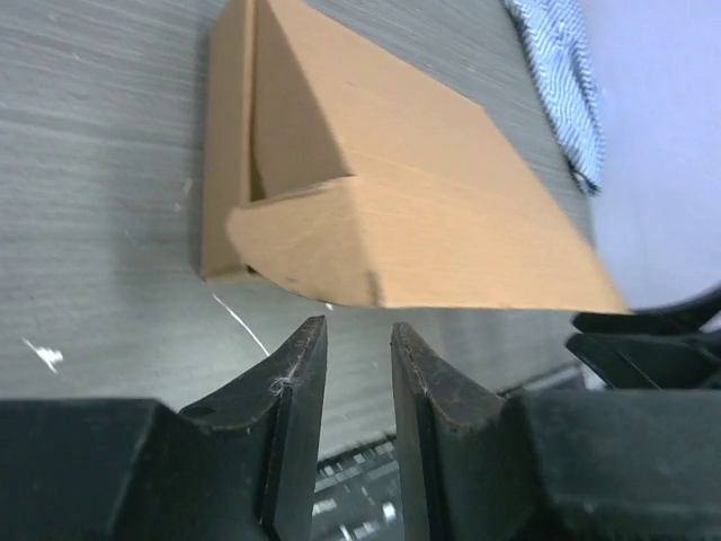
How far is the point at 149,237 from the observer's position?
0.270m

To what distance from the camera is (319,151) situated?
20.8 centimetres

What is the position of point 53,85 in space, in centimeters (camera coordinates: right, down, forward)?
(-17.4, -10.6, 24.7)

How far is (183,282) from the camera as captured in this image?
281 millimetres

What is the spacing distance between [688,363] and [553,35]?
1.994 ft

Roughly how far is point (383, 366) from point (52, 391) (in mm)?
242

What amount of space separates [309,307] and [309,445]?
9.51 inches

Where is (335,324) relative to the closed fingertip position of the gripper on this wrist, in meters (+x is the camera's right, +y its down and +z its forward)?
(-0.019, 0.024, 0.208)

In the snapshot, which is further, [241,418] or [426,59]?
[426,59]

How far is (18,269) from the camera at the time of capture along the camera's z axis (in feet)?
0.740

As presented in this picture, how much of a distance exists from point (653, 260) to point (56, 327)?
2.785ft

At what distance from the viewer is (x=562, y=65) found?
707mm

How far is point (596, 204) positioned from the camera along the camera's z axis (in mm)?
819

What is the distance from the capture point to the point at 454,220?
0.232m

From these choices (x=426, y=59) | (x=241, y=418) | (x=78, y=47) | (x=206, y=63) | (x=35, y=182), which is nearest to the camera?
(x=241, y=418)

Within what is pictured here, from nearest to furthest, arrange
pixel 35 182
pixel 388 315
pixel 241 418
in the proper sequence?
1. pixel 241 418
2. pixel 35 182
3. pixel 388 315

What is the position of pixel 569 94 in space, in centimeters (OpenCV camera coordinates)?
(33.6, -28.8, 70.6)

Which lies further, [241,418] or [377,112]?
[377,112]

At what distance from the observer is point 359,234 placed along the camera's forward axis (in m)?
0.173

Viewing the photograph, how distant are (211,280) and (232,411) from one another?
0.229 m

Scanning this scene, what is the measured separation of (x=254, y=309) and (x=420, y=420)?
25.5 cm

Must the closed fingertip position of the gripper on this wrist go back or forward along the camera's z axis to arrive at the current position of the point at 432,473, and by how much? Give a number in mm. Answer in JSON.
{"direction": "back", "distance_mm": 89}

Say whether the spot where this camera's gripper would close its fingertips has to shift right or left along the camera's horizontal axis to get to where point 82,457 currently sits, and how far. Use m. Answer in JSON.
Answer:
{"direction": "left", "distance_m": 0.018}

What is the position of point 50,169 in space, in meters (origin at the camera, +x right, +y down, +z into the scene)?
(-0.171, -0.057, 0.240)

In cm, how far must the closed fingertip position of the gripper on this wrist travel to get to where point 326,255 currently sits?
3.6

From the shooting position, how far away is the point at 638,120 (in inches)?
30.16

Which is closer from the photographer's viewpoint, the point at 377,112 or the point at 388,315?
the point at 377,112
